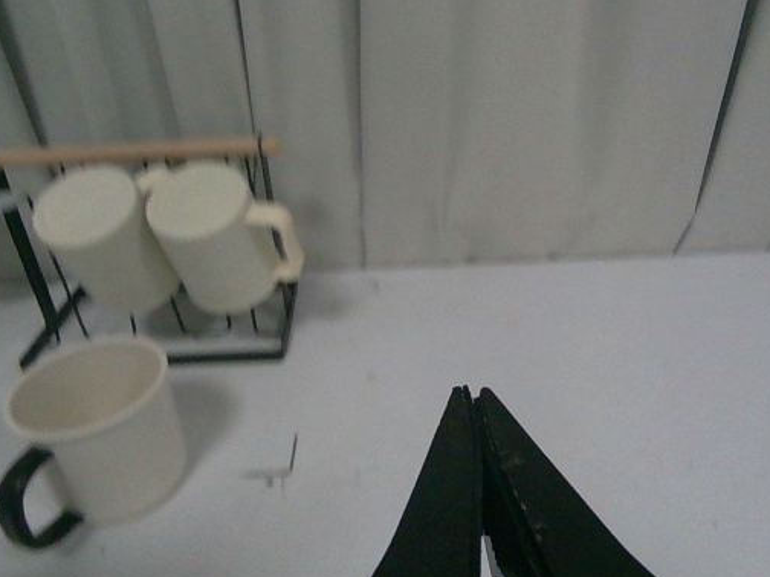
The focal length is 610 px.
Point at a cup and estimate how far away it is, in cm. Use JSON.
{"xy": [100, 426], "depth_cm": 33.8}
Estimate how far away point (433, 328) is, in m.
0.563
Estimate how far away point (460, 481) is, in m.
0.075
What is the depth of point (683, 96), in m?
0.539
